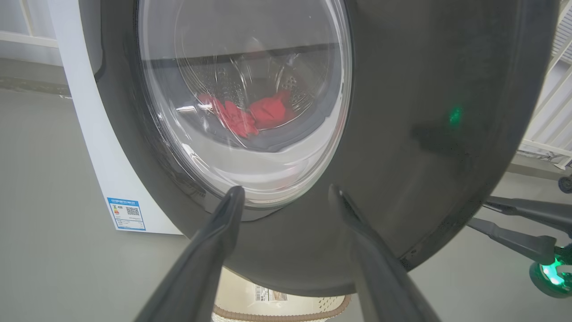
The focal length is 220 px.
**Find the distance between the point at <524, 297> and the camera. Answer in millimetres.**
around 680 mm

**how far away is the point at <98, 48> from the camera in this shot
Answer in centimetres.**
around 28.8 cm

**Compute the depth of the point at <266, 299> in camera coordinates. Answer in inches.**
around 20.5 in

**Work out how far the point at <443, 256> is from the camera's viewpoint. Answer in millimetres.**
around 757 mm

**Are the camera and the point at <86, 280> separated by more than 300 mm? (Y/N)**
Y

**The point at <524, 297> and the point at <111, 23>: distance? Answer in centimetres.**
around 128.2 cm

